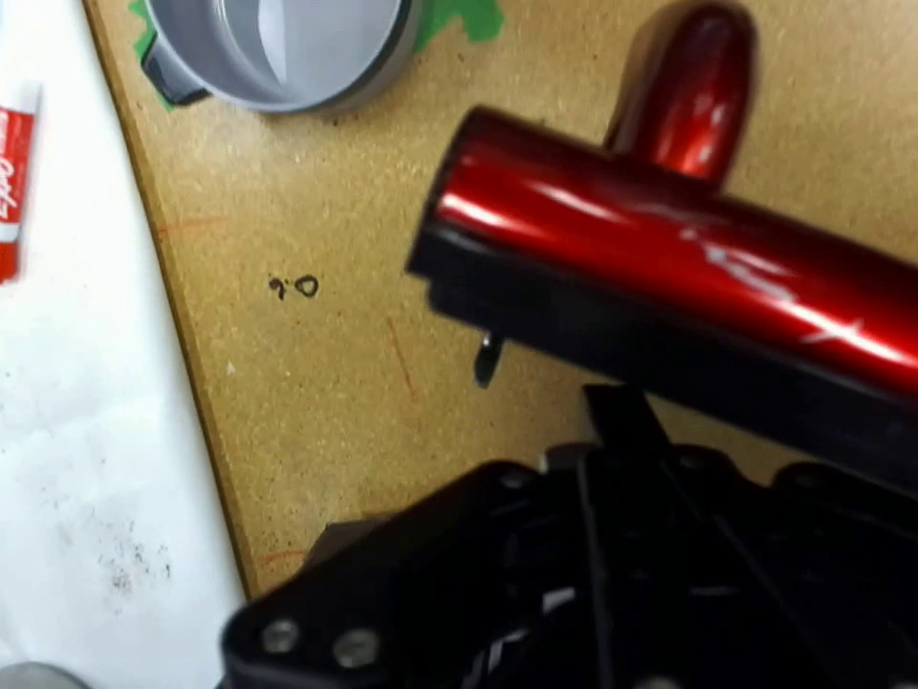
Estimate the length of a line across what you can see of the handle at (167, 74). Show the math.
Physical size ≈ 3.2 cm
Endpoints: (145, 50), (192, 101)
Apparent size = √((192 − 145)² + (101 − 50)²) = 69 px
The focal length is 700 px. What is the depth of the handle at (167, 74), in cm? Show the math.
Depth = focal length × physical size ÷ apparent size = 700 × 3.2 ÷ 69 = 32.5 cm
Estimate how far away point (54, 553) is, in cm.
47.0
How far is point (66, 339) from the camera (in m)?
0.43
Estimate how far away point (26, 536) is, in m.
0.47
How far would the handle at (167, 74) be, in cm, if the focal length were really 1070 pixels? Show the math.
Depth = focal length × physical size ÷ apparent size = 1070 × 3.2 ÷ 69 = 49.6 cm
